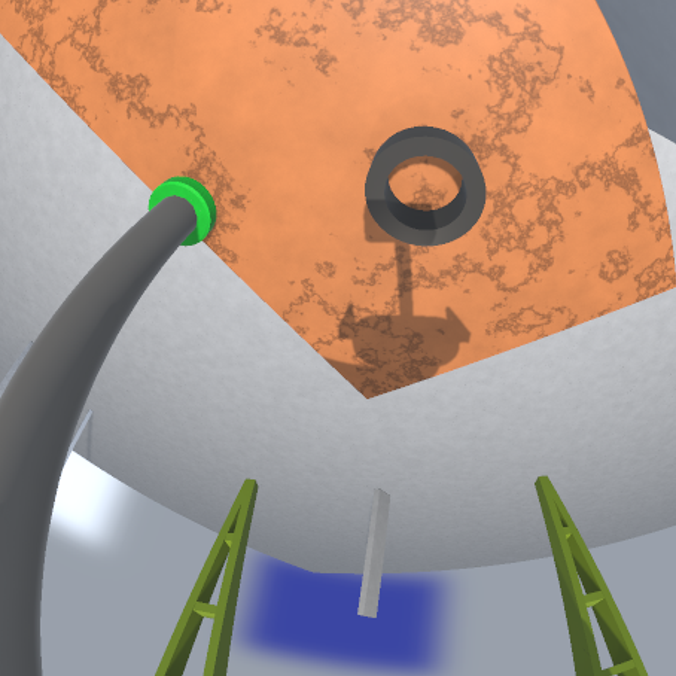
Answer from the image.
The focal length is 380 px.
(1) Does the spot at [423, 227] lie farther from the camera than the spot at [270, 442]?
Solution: No.
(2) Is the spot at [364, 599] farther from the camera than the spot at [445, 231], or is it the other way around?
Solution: The spot at [364, 599].
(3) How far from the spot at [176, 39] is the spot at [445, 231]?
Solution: 34.8 cm.
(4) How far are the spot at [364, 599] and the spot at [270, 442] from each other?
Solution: 112.5 cm.
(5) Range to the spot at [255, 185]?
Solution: 39.5 cm.
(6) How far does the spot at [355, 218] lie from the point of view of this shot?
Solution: 40.5 cm.
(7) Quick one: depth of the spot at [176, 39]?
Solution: 28.0 cm.
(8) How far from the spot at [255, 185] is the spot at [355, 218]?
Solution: 11.9 cm.
